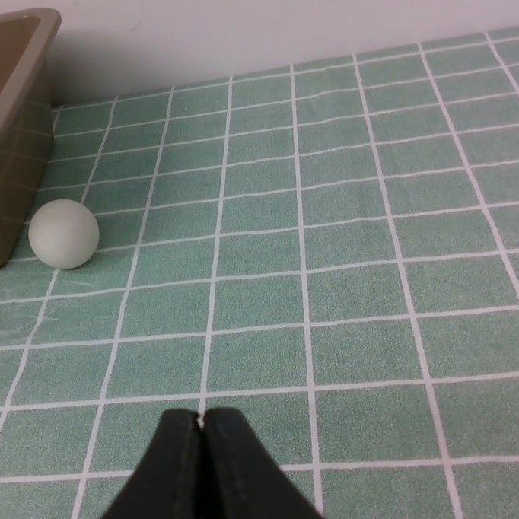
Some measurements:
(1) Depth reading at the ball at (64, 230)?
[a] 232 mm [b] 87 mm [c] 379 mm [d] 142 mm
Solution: [c]
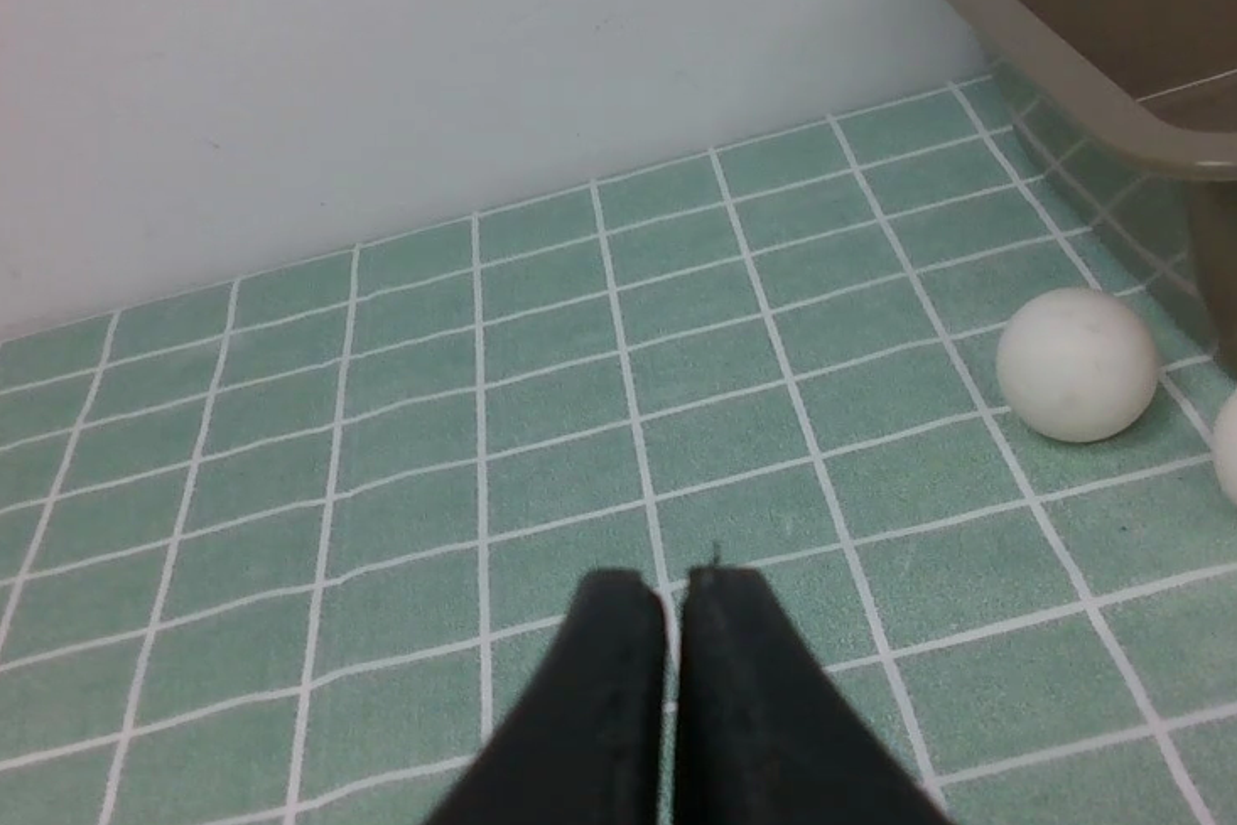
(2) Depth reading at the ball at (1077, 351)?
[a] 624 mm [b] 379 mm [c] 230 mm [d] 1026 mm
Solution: [b]
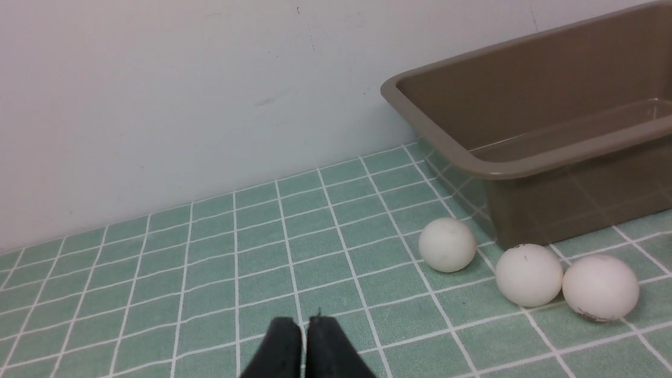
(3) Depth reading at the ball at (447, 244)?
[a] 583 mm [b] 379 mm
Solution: [b]
